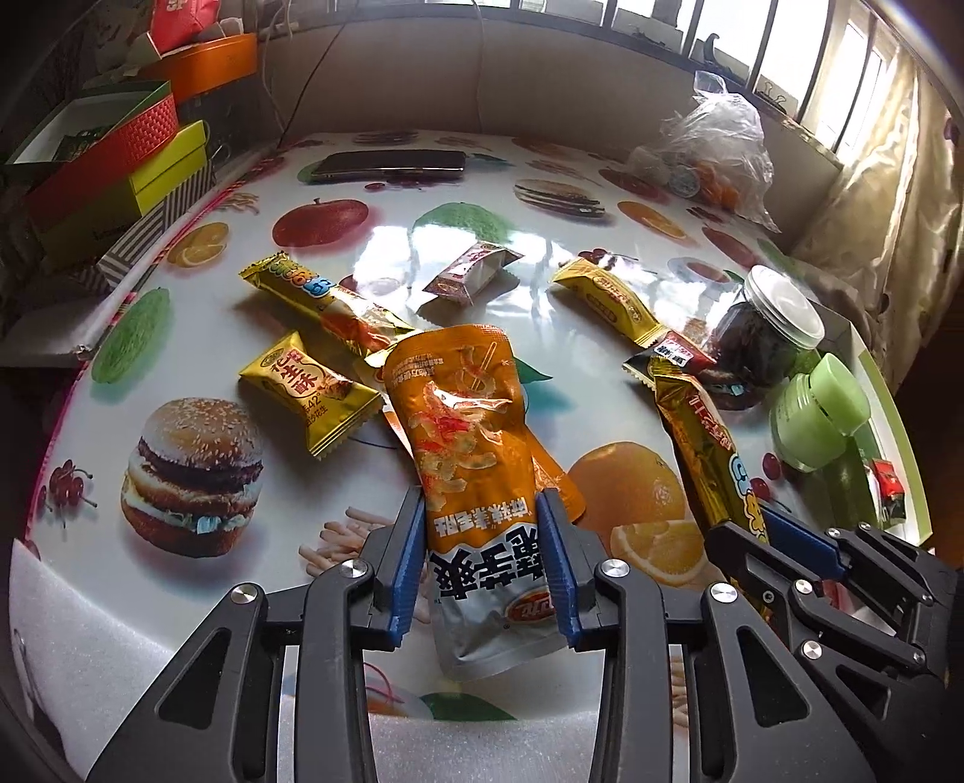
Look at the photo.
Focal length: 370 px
Suppose you skip the long gold bar wrapper except when it is farther from the camera than the orange-and-silver foil snack pouch. Do you skip the long gold bar wrapper?
no

Answer true or false: the small square gold candy packet at (308, 388) is to the left of the orange-and-silver foil snack pouch.
true

Suppose a cable pulls the long gold bar wrapper and the orange-and-silver foil snack pouch toward the lens at the same speed. Does the orange-and-silver foil snack pouch arrive first?
yes

Left or right: which direction should I push the small square gold candy packet at (308, 388) to widen its gap from the photo's centre line?
left

Sorting the orange-and-silver foil snack pouch and the long gold bar wrapper by pixel row counted from the top, smallest first, which ends up first in the list: the orange-and-silver foil snack pouch or the long gold bar wrapper?
the long gold bar wrapper

If you slide a sheet of paper up over the printed photo from its bottom edge, which of the long gold bar wrapper or the orange-and-silver foil snack pouch gets hidden first?
the orange-and-silver foil snack pouch

